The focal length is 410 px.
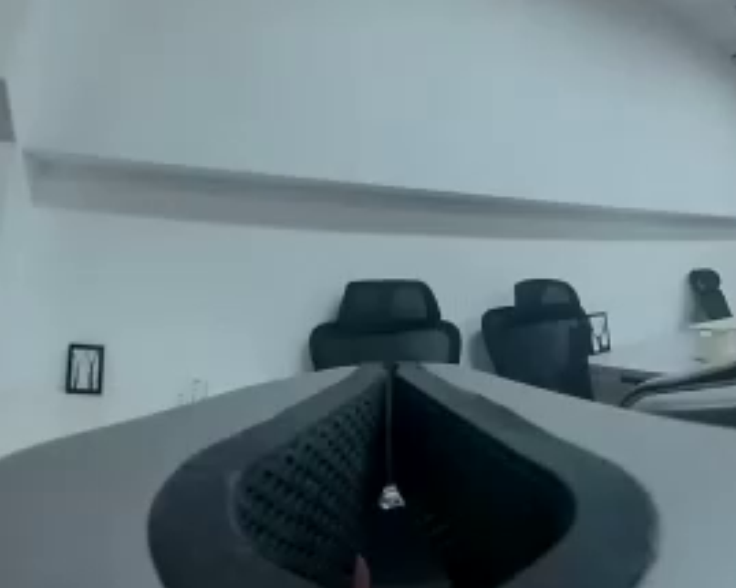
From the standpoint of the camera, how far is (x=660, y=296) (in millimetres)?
2261

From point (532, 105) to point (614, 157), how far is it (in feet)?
1.989

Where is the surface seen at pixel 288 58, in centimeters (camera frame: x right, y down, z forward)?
(-28.8, -79.6, 125.4)

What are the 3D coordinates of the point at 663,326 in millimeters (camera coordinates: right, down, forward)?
(1768, 297, 2262)

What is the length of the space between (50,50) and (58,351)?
94.2cm

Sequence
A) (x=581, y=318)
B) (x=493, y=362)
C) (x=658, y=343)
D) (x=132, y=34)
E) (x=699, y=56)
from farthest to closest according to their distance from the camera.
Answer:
1. (x=699, y=56)
2. (x=658, y=343)
3. (x=581, y=318)
4. (x=493, y=362)
5. (x=132, y=34)

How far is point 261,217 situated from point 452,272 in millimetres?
793

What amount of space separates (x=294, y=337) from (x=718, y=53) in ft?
14.099

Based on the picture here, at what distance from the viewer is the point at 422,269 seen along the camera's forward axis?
1642mm

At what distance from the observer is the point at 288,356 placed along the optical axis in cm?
145.7

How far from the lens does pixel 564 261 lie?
1.939 metres

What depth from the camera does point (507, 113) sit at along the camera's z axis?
1608 mm

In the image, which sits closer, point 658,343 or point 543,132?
point 543,132

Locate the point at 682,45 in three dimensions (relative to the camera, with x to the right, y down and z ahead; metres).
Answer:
(2.525, -1.787, 2.339)

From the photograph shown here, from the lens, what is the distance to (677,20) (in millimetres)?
2352

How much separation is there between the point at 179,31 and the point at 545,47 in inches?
67.87

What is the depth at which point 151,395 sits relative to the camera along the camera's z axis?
129.4cm

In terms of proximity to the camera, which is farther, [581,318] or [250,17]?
[581,318]

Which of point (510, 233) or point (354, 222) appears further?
point (510, 233)

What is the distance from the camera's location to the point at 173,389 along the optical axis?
1.319 meters

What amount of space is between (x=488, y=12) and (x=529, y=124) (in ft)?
1.960

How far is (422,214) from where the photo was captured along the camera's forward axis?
5.388 feet

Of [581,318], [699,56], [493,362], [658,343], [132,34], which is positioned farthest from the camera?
[699,56]
